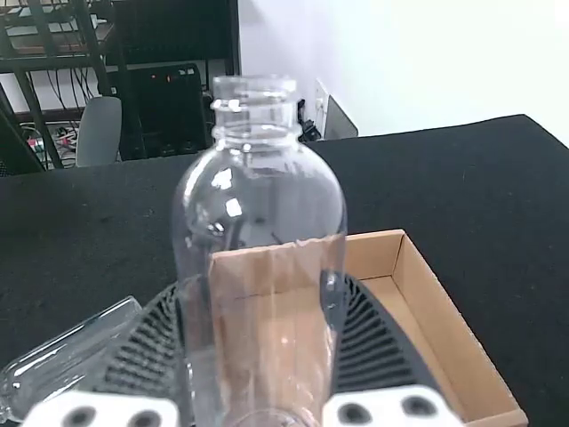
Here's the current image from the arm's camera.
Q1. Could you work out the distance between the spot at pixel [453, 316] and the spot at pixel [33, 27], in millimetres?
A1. 1389 mm

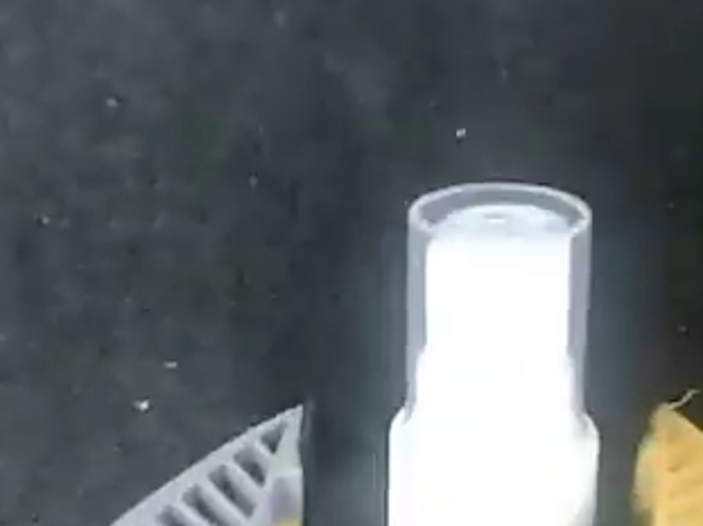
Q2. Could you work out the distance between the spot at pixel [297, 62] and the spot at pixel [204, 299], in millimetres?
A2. 35 mm

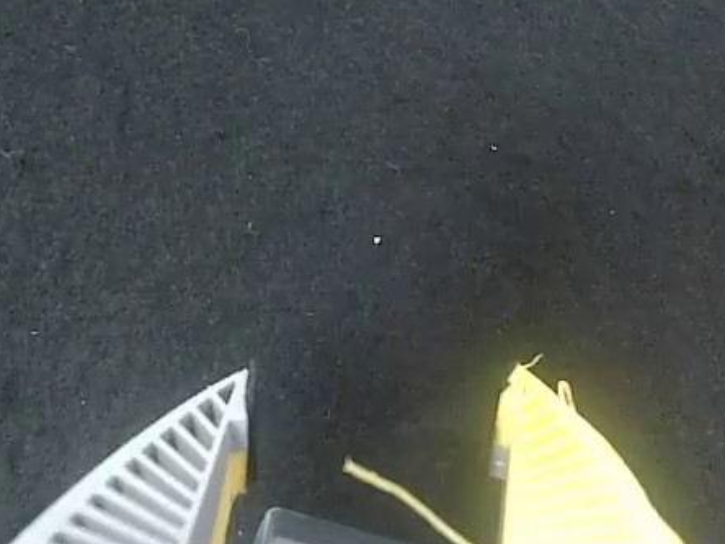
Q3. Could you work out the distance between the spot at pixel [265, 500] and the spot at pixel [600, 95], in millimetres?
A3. 163 mm

